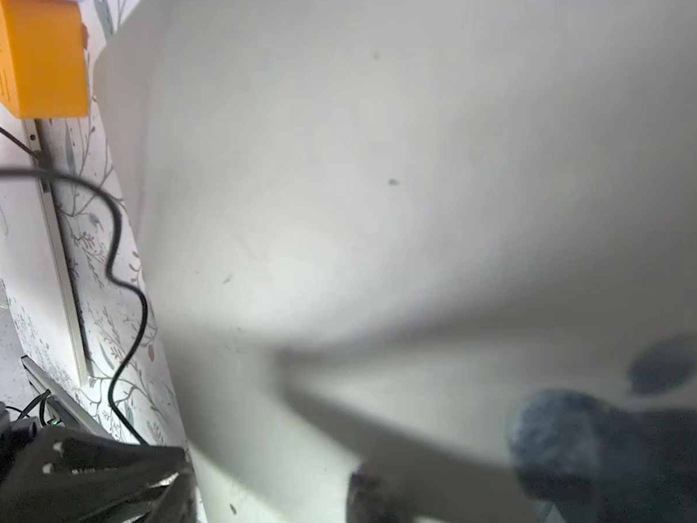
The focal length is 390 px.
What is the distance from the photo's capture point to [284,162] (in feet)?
0.285

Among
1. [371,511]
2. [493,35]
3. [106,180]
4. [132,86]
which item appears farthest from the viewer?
[106,180]

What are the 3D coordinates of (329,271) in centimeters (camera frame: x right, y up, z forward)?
(-0.5, -0.2, 8.7)

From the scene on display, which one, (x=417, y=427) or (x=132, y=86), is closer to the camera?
(x=417, y=427)

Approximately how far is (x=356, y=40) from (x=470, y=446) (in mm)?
71

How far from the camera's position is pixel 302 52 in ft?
0.253

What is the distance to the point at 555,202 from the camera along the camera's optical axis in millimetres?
60

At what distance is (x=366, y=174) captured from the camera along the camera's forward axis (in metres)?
0.076

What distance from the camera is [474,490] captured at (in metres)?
0.079

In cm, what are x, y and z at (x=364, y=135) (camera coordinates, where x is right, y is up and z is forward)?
(0.2, 2.1, 7.4)

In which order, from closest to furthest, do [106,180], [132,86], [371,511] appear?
[371,511], [132,86], [106,180]

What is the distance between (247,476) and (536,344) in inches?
4.41

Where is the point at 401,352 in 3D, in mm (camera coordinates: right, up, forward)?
(10, -17, 81)

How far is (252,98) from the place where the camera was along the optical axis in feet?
0.289

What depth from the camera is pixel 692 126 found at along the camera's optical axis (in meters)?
0.051

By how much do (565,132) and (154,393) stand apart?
0.746 feet

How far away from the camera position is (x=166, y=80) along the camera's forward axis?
0.106m

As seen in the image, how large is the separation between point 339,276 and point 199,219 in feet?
0.175

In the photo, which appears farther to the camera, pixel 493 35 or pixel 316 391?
pixel 316 391

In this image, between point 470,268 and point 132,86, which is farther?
point 132,86

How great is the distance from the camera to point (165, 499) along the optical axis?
0.247 ft

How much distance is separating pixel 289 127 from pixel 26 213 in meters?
0.286

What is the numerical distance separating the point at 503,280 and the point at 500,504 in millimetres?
40
